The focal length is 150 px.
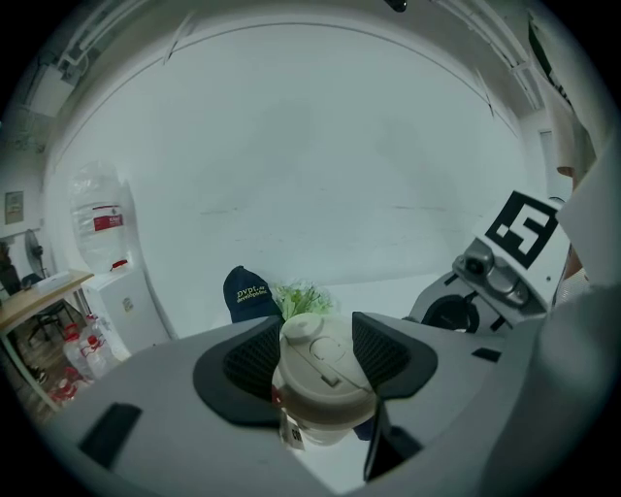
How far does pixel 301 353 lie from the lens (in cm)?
8.9

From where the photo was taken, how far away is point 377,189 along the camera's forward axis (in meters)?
0.528

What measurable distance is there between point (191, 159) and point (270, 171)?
35.0cm

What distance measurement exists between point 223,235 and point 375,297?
618mm

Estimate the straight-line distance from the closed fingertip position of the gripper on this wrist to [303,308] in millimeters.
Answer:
278

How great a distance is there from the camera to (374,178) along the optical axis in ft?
1.696

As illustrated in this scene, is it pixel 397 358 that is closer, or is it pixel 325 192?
pixel 397 358

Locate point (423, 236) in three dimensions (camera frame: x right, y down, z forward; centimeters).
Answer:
(51.8, -4.7, 58.7)

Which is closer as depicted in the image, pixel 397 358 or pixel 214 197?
pixel 397 358

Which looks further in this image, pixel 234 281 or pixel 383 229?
pixel 383 229

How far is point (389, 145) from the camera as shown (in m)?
0.488

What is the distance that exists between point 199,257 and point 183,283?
0.595 feet

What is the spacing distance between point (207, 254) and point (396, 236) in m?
0.808

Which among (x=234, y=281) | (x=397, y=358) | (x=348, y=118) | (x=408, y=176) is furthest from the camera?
(x=408, y=176)

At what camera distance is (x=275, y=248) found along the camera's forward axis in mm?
556

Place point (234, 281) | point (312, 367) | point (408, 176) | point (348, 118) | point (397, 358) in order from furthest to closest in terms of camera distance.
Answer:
point (408, 176), point (348, 118), point (234, 281), point (312, 367), point (397, 358)

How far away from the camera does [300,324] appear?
0.338 ft

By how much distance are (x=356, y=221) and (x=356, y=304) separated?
30.6cm

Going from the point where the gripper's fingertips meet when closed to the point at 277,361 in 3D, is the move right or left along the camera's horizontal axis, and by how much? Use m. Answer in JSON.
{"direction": "left", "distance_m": 0.031}

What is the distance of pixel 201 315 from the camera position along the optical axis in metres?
0.597

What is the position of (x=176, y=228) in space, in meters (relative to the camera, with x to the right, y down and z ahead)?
(-0.593, -0.078, 0.498)

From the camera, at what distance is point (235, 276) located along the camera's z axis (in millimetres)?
408

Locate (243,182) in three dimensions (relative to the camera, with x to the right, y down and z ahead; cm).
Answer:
(-25.8, -24.0, 48.9)

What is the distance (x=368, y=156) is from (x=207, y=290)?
894 mm

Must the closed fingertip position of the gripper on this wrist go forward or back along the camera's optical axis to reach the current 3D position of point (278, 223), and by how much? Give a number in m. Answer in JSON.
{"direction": "forward", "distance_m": 0.426}

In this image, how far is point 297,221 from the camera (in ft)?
1.769

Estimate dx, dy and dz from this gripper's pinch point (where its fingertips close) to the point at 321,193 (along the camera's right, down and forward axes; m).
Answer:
(0.026, -0.248, 0.410)
